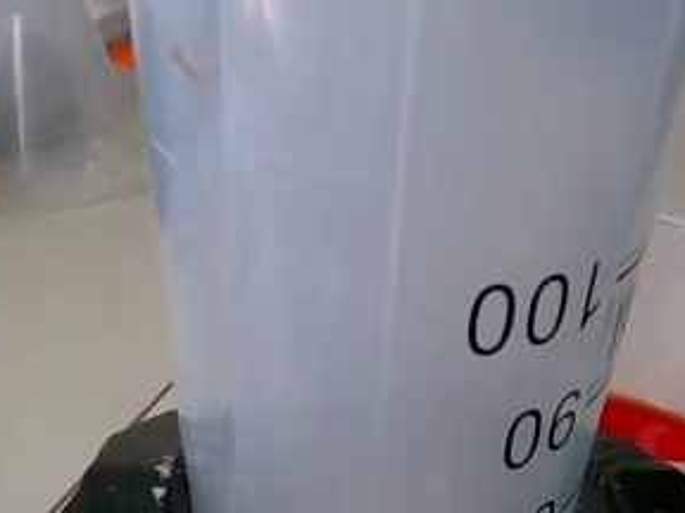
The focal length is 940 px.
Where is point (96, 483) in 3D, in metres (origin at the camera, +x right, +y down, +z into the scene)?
(-0.020, 0.018, 0.074)

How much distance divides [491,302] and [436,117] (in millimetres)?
13

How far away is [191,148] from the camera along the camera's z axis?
2.52 inches

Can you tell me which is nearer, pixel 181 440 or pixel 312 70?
pixel 312 70

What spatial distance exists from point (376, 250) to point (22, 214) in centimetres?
44.1

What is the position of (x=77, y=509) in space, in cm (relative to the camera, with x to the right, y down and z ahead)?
(-2.1, 2.0, 7.1)

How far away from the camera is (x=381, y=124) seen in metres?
0.059

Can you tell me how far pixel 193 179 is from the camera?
2.54 inches

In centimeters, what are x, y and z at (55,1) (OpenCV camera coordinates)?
(-14.0, -12.4, 46.3)

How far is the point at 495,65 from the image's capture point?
5.9 cm

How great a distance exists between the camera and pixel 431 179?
6.0 cm

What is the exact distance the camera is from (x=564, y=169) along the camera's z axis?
2.45 inches

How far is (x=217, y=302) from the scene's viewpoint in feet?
0.220

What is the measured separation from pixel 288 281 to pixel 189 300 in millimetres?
10

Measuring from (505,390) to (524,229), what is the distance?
0.012 m

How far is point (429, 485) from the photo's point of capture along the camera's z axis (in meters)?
0.068

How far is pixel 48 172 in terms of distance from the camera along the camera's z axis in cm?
47.4
